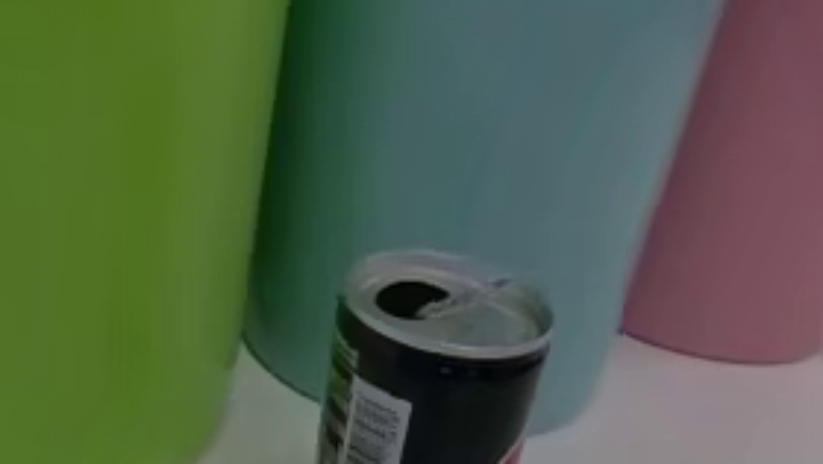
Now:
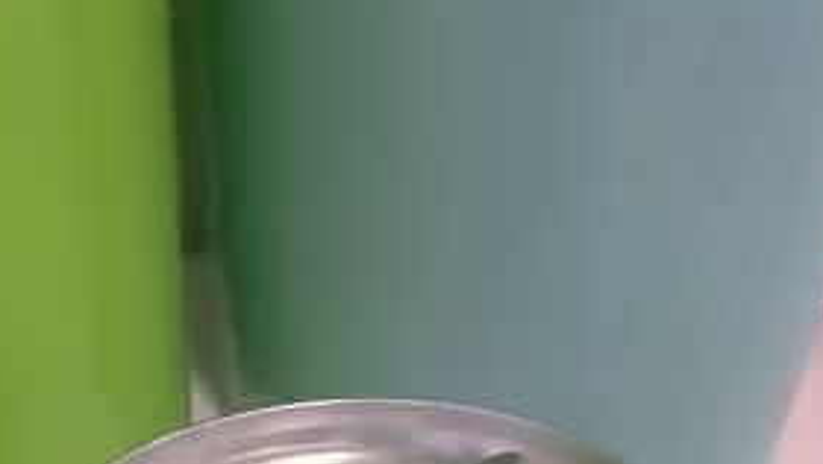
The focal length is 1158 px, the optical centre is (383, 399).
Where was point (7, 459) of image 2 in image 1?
[186, 280]
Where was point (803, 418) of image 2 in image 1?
[601, 384]
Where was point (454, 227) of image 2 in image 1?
[409, 209]
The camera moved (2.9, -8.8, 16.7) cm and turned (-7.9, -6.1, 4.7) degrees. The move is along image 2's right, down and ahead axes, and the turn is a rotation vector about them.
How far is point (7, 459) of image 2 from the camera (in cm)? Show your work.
Match in image 1: (186, 280)
Lens distortion: small
Corrected for the turn = (186, 280) rotated by (7.9, 6.1, -4.7) degrees = (292, 130)
Parallax in y = 130 − 459 = -329 px
Pixels from centre = 130 − 399 = -269 px
Depth = (focal length × move down − pixels from centre × move ahead) / parallax = (1158 × (-8.8) − (-269) × 16.7) / (-329) = (-10190.4 − (-4492.3)) / (-329) = -5698.1 / (-329) = 17.3 cm
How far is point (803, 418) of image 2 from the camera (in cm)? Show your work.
Match in image 1: (601, 384)
Lens distortion: small
Corrected for the turn = (601, 384) rotated by (7.9, 6.1, -4.7) degrees = (727, 197)
Parallax in y = 197 − 418 = -221 px
Pixels from centre = 197 − 399 = -202 px
Depth = (focal length × move down − pixels from centre × move ahead) / parallax = (1158 × (-8.8) − (-202) × 16.7) / (-221) = (-10190.4 − (-3373.4)) / (-221) = -6817 / (-221) = 30.8 cm
